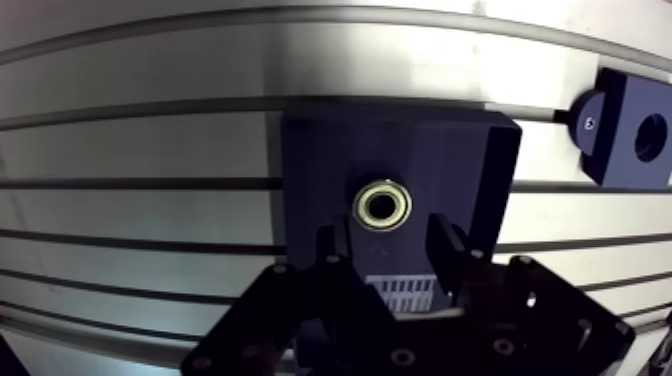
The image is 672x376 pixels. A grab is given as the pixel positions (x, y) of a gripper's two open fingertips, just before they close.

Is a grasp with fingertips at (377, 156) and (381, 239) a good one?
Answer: Yes

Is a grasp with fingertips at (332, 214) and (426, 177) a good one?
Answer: Yes

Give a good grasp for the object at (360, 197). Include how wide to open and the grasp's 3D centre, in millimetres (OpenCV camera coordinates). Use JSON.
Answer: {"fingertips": [[335, 213], [426, 188]], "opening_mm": 55, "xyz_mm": [35, 5, 224]}

